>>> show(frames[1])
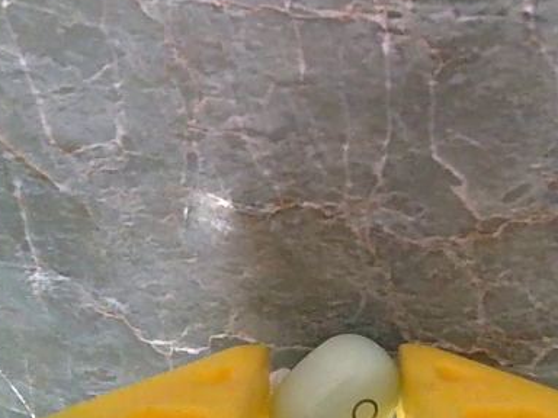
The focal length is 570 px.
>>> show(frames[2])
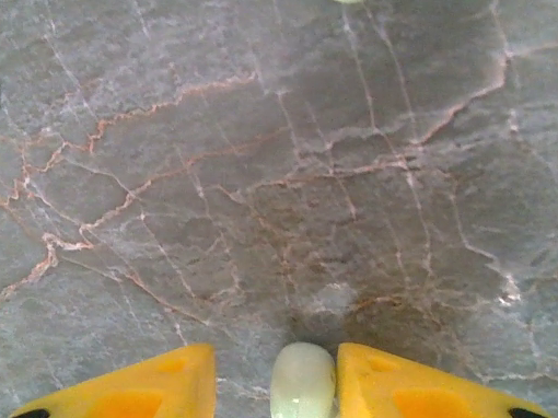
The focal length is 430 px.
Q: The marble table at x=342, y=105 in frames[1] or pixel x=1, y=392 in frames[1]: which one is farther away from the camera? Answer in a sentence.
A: Comparing how far the marble table at x=342, y=105 in frames[1] and pixel x=1, y=392 in frames[1] are from the camera, the farther is pixel x=1, y=392 in frames[1].
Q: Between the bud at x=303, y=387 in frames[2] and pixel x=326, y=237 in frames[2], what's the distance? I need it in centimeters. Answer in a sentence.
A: Pixel x=326, y=237 in frames[2] lies at a distance from the bud at x=303, y=387 in frames[2] of about 3.2 cm.
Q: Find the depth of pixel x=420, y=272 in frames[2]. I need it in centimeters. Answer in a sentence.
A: The camera sees pixel x=420, y=272 in frames[2] at a depth of 8.6 cm.
